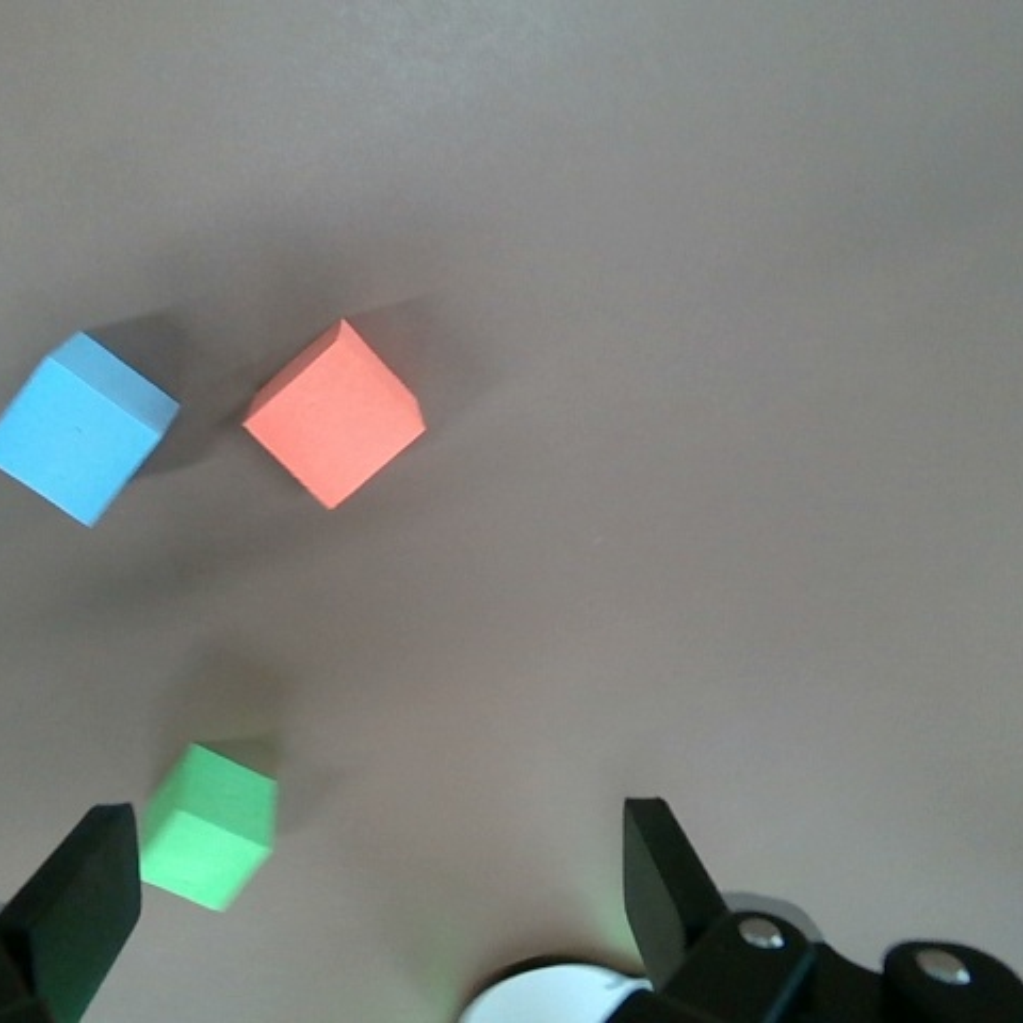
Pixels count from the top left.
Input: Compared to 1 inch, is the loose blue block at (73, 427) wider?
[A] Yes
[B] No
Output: A
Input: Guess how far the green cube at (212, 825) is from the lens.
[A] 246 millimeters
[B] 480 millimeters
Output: B
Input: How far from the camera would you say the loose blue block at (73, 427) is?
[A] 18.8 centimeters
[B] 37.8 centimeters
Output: B
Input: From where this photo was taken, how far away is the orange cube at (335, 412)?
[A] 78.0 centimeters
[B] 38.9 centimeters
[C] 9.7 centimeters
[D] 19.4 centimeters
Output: B
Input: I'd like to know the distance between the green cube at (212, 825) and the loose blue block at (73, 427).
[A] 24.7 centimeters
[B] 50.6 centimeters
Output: A
